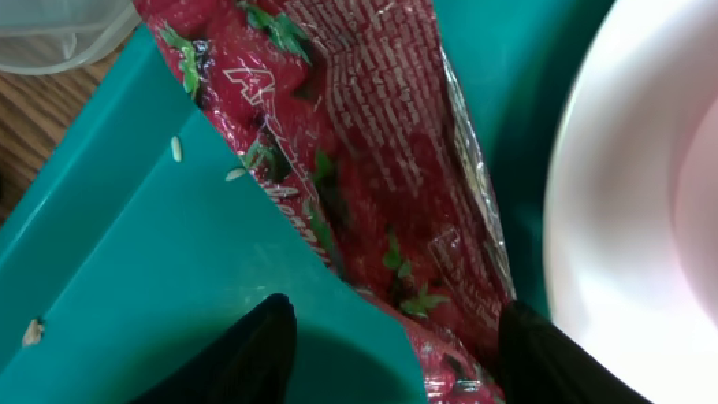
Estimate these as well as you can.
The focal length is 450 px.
For the crumpled red wrapper located at <357, 119> versus the pink plate located at <644, 189>, the item nearer the tool tip is the crumpled red wrapper.
Along the gripper's pointing direction, the teal tray located at <138, 270> lies ahead of the fingertips by 1.0 inches.
With the gripper as reference, the teal tray located at <138, 270> sits to the left.
